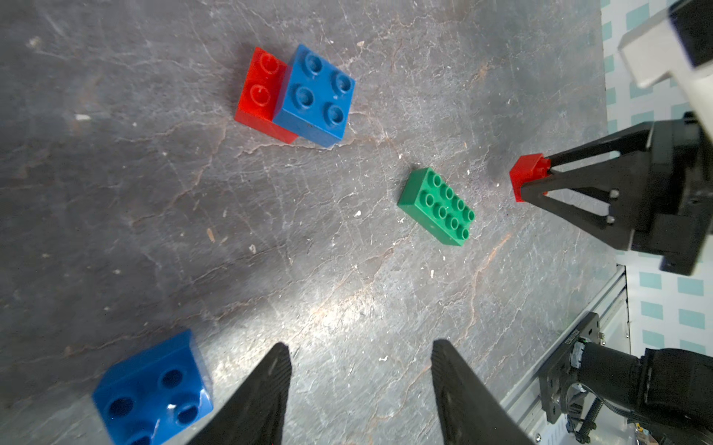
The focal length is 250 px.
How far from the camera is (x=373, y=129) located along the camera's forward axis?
18.3 cm

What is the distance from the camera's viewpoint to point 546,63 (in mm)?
339

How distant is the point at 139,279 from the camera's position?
0.113 meters

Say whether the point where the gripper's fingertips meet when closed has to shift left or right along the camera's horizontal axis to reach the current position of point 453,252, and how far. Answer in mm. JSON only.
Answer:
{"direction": "right", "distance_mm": 87}

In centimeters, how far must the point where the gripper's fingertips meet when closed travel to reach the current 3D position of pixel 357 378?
9.5

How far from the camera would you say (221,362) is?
0.129m

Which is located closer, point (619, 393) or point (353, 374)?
point (353, 374)

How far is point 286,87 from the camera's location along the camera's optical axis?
113 mm

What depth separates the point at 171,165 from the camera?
11.9 cm

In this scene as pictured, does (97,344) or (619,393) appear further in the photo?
(619,393)

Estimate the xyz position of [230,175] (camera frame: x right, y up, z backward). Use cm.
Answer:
(-6.8, 2.1, -13.3)

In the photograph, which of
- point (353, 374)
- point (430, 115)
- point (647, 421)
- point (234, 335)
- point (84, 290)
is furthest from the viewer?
point (647, 421)

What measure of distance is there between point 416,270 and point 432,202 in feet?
0.183

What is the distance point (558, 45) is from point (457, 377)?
0.478 m

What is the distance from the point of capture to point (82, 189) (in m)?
0.103

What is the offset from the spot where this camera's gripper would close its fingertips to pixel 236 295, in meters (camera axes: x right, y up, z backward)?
(-0.065, 0.011, -0.038)

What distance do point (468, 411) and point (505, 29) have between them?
0.358m

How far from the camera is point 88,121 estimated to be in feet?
0.342

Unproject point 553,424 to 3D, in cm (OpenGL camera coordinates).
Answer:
(26.4, -26.3, -33.5)

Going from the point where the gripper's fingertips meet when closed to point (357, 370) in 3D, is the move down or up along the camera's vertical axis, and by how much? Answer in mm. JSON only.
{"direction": "down", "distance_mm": 50}

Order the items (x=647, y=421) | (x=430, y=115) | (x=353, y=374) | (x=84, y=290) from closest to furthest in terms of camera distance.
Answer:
(x=84, y=290)
(x=353, y=374)
(x=430, y=115)
(x=647, y=421)

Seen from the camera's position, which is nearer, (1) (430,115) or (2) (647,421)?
(1) (430,115)

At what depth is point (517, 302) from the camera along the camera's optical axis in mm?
290

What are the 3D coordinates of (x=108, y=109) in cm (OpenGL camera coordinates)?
(-10.8, 4.4, -10.8)

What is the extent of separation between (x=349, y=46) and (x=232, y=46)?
7.7 cm

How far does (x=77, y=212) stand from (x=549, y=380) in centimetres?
45.9

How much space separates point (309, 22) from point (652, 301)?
768mm
